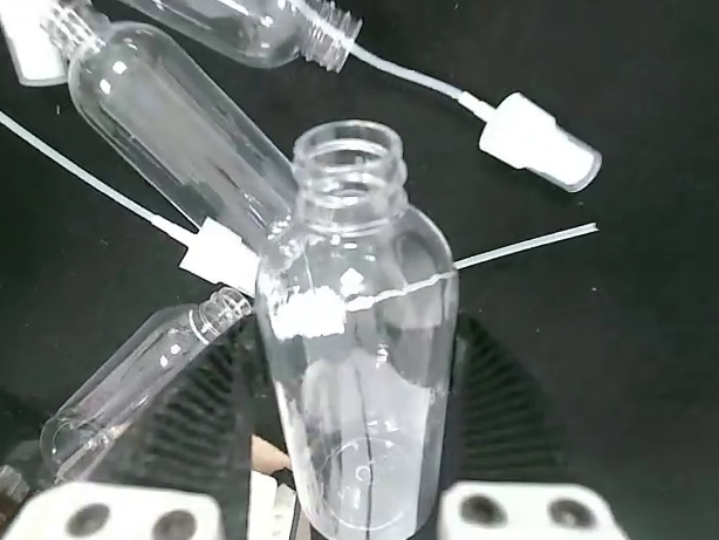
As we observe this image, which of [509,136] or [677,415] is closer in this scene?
[509,136]

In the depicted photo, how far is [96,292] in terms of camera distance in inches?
9.47

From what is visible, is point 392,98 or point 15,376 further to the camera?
point 15,376

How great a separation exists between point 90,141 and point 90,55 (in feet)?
0.150

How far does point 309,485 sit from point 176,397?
50mm

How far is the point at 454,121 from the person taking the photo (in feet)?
0.696

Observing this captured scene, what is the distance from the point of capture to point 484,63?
0.204m

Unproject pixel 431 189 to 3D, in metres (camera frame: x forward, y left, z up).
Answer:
(0.222, -0.030, 0.034)

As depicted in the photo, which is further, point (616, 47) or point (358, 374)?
point (616, 47)

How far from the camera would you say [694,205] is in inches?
8.87

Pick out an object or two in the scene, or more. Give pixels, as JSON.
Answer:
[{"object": "clear open-necked bottle", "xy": [358, 373]}]

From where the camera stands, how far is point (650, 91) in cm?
20.8

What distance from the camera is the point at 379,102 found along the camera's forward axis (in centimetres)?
20.9

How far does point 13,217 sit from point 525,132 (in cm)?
21.5

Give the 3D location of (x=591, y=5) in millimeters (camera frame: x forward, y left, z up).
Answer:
(197, -86, 98)

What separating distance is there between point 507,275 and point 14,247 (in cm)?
21.8

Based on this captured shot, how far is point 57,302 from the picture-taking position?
24.3cm

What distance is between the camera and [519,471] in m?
0.086
